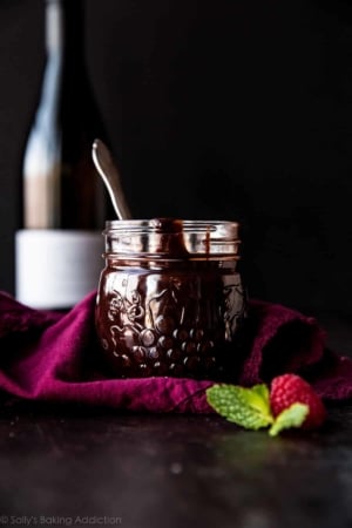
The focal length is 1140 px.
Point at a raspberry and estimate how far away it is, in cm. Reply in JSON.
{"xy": [297, 396], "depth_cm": 53.3}
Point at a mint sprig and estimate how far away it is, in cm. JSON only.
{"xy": [254, 407], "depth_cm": 54.4}
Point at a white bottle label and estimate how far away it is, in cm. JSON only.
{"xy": [56, 266], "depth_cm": 81.3}
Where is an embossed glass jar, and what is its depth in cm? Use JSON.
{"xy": [170, 298], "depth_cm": 58.3}
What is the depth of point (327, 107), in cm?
97.2
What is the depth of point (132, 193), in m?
0.979
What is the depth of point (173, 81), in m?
0.975
